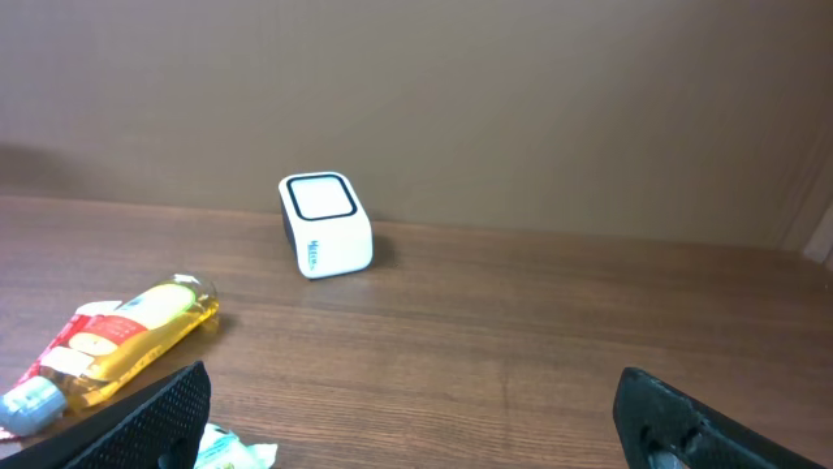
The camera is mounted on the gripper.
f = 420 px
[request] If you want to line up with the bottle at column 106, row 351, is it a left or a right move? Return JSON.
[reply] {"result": "left"}
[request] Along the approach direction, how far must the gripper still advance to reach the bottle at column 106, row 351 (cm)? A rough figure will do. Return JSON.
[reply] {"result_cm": 17}
